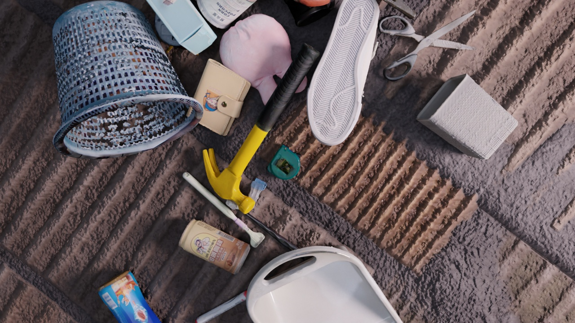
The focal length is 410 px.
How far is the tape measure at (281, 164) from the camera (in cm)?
72.9
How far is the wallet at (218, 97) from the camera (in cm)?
71.6
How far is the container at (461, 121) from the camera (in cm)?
66.4
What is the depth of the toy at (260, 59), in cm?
70.4
